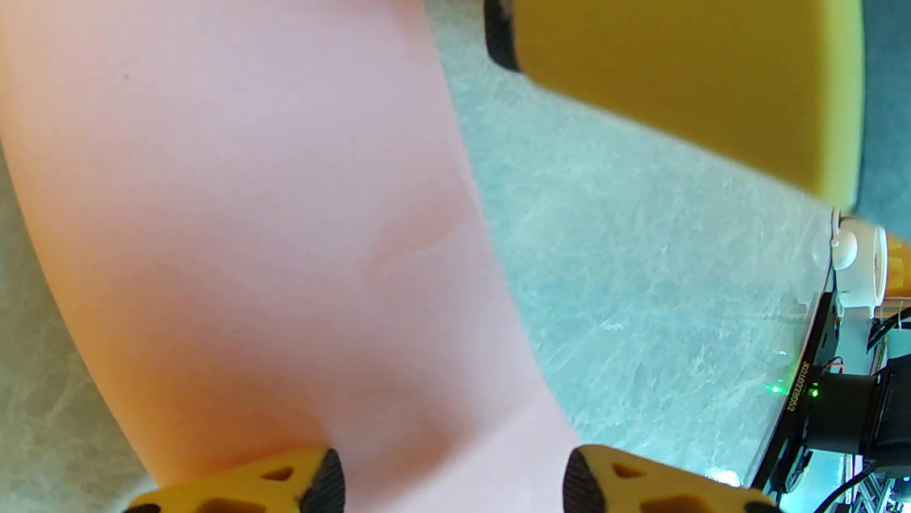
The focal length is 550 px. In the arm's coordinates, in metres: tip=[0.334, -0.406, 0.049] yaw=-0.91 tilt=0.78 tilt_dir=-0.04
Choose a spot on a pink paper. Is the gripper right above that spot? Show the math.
Pink paper: pixel (226, 116)
Where the gripper would land: (327, 397)
Error right in the picture ≈ -0.026 m
Error up in the picture ≈ 0.064 m
Picture right, in the arm's axes = (cos(yaw), sin(yaw)) = (cos(-0.91), sin(-0.91)) = (0.614, -0.790)
Picture up, in the arm's axes = (-sin(yaw), cos(yaw)) = (0.790, 0.614)
Move = error right × picture right + error up × picture up = -0.026 × (0.614, -0.790) + 0.064 × (0.790, 0.614) = (0.035, 0.060) m
Goal = tip + move = (0.334, -0.406) + (0.035, 0.060) = (0.369, -0.346) m
Length of the move = √(0.035² + 0.060²) = 0.069 m
Lined up (within 0.02 m)? 0.069 ≥ 0.02, so no
